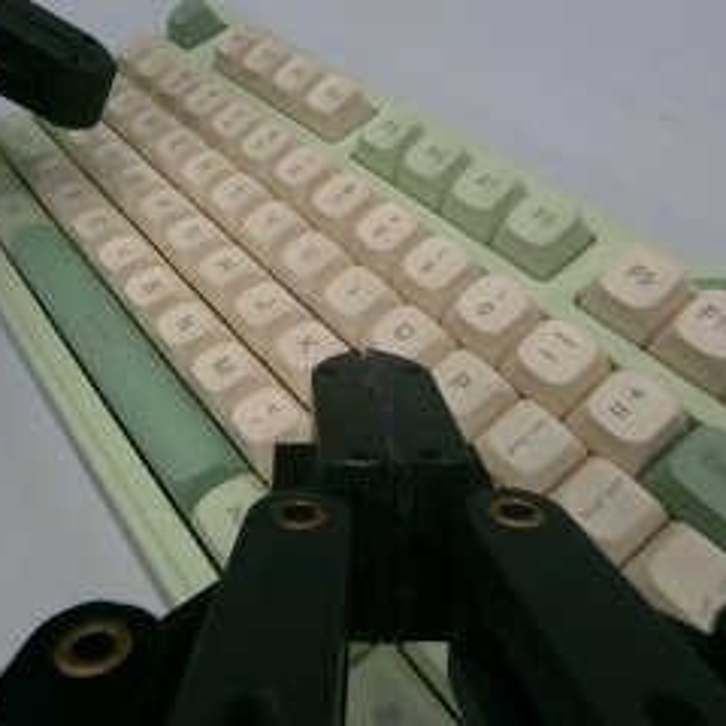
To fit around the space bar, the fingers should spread 1.7 cm.
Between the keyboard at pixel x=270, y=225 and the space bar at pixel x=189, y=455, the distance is 7.3 cm.
